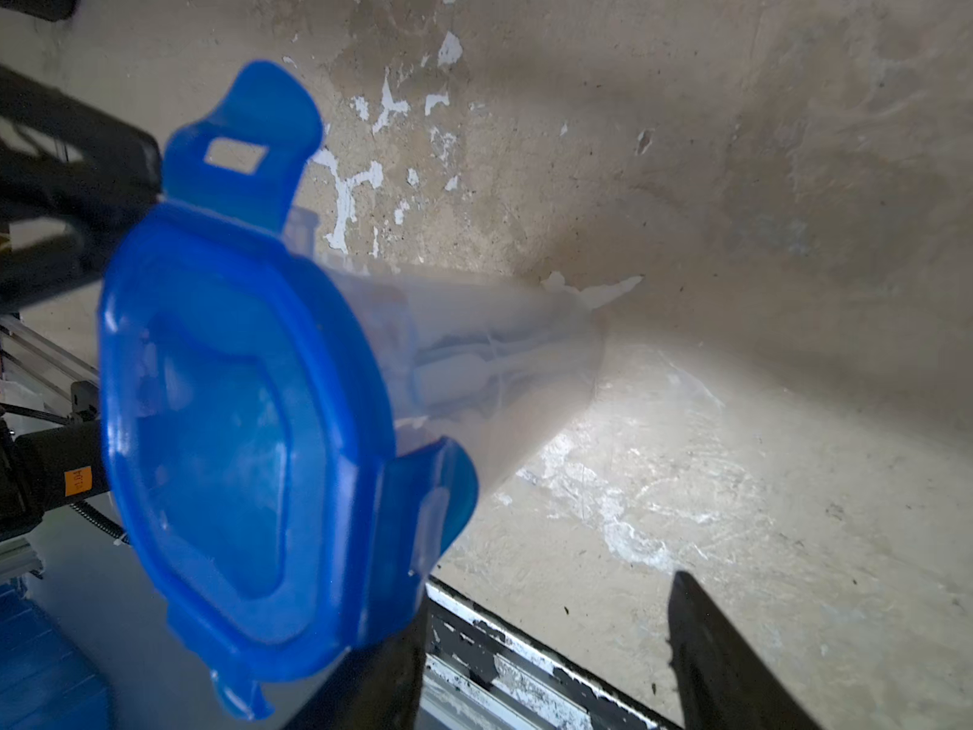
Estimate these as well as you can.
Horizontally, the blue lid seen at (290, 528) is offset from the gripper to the left.
